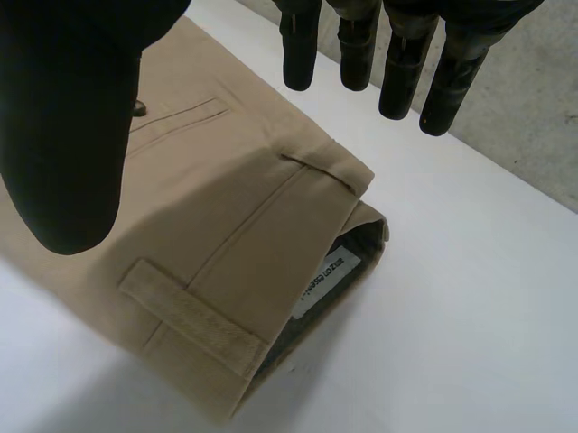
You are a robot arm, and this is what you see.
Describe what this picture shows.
A black robotic hand reaches over a folded pair of tan trousers lying on a white surface, with a grey concrete-like surface in the top right corner.

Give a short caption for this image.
Robot hand above tan trousers

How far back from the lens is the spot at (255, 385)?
Approximately 6.0 in.

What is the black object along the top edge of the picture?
Fingers of a robotic hand

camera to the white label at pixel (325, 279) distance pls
8.2 in, roughly.

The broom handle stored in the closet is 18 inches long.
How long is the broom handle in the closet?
18 inches

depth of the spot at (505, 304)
The spot at (505, 304) sits about 10.7 in away.

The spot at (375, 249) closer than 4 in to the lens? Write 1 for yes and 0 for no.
0

